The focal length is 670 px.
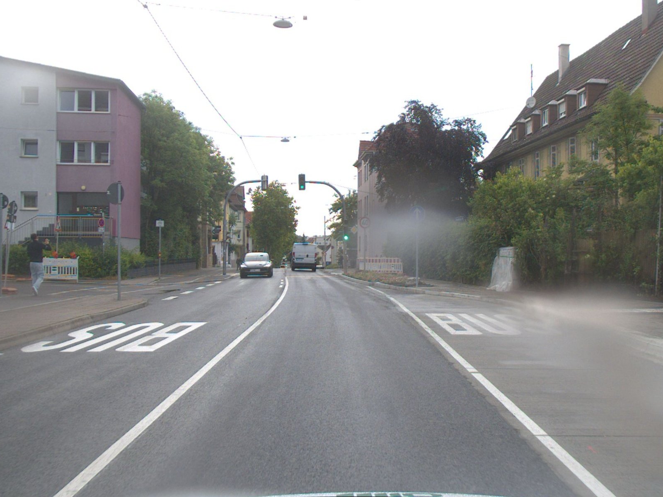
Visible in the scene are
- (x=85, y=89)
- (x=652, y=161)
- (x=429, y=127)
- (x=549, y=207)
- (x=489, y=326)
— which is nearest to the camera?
(x=489, y=326)

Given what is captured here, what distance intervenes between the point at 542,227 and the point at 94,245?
23.2m

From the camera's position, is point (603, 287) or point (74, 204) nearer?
point (603, 287)

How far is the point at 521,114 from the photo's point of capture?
49478 millimetres

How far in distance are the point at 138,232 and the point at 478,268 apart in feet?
76.9

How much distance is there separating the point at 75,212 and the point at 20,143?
4.40m

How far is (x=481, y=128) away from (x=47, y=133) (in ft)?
84.6

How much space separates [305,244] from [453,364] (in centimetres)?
4623

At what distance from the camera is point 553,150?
36.5 metres

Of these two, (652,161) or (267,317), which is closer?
(267,317)

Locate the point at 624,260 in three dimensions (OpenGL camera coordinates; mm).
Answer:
(8326, -334, -18758)

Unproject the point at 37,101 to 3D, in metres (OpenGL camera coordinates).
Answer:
(-15.81, 7.53, -36.54)

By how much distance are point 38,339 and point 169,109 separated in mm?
34982

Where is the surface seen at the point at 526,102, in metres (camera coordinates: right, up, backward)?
(13.91, 9.90, -47.21)

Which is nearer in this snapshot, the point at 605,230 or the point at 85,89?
the point at 605,230

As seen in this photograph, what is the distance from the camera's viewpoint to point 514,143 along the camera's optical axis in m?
44.5

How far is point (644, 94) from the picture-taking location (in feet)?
96.4

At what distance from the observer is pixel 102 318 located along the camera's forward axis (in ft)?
48.0

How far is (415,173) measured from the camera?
142 ft

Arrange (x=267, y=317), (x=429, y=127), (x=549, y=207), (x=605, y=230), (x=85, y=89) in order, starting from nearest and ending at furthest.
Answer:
(x=267, y=317) → (x=605, y=230) → (x=549, y=207) → (x=85, y=89) → (x=429, y=127)

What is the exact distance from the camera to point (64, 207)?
120 ft

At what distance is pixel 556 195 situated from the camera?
2400cm

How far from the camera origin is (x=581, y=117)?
31764 mm
